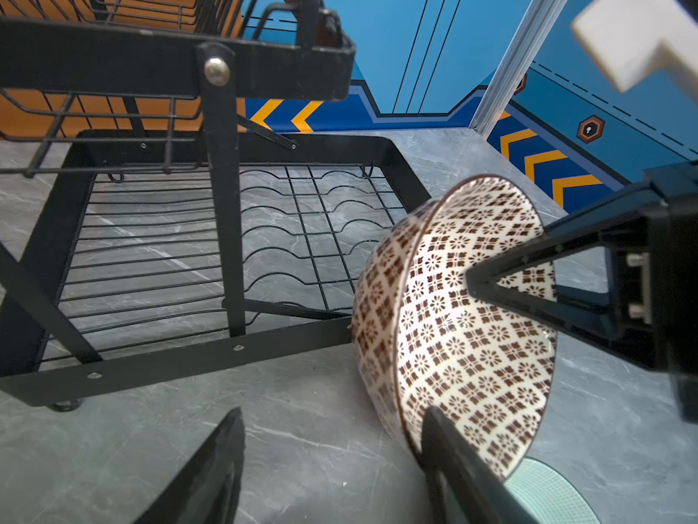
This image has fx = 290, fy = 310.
Would you say the bowl seen at 441,315 sits under 20 inches away from the camera? Answer: Yes.
If I'm looking through this camera, how far away is pixel 2,477? No need to be exact. Don't use digits. Answer: Eight inches.
Which is further off, pixel 70,287 or pixel 656,319? Answer: Pixel 70,287.
